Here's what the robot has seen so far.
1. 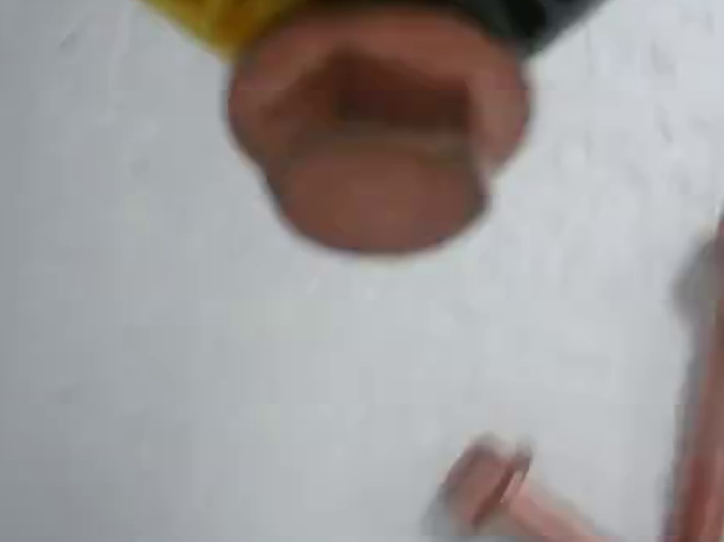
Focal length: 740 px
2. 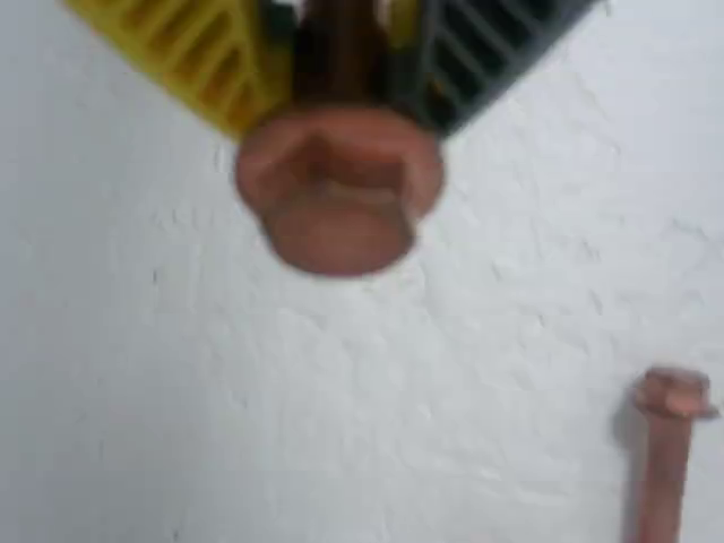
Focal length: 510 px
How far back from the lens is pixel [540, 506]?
It's 260 mm away.
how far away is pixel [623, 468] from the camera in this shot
Pixel [623, 468] sits about 256 mm away.
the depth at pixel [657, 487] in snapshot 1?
278 mm or so.
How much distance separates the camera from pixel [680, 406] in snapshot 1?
It's 279 mm away.
